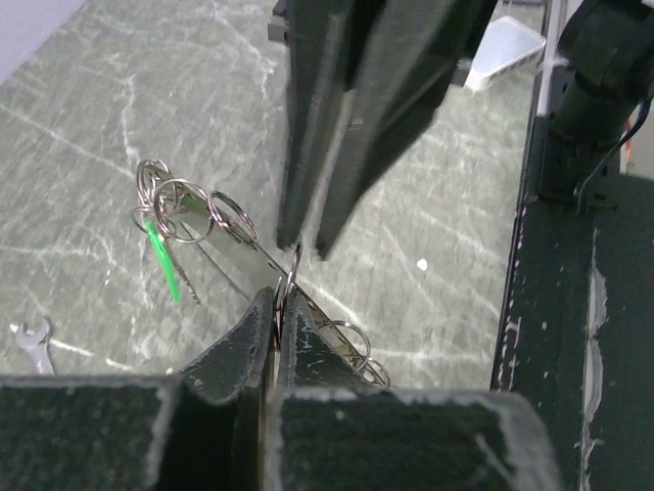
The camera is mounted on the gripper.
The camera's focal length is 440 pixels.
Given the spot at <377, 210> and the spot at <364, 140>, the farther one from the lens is the spot at <377, 210>.
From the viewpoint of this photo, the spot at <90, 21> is 27 inches away.
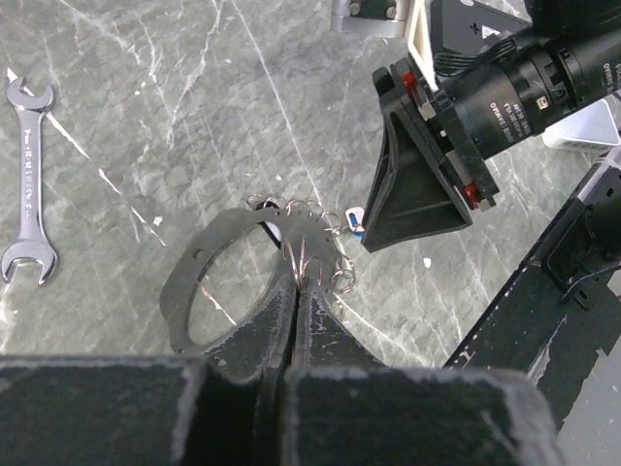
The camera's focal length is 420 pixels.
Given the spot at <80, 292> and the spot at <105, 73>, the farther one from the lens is the spot at <105, 73>.
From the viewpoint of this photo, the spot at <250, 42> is 17 inches away.
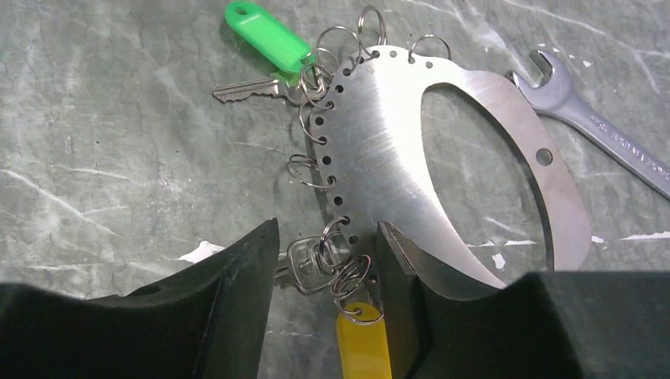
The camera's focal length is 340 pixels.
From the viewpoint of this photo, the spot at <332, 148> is 6 inches away.
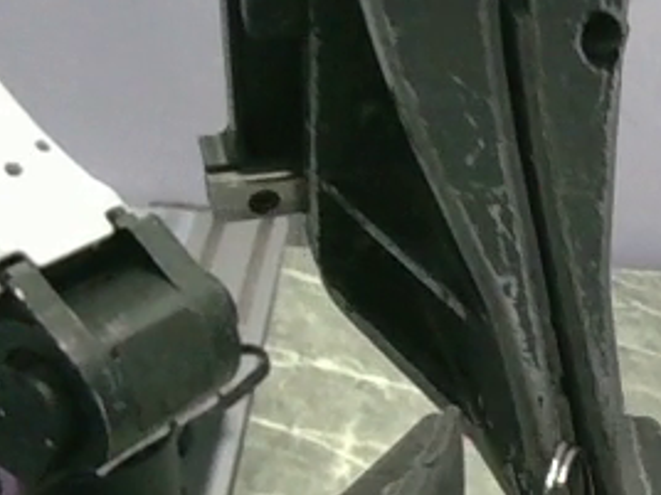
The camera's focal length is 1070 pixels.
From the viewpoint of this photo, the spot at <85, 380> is 15 inches away.
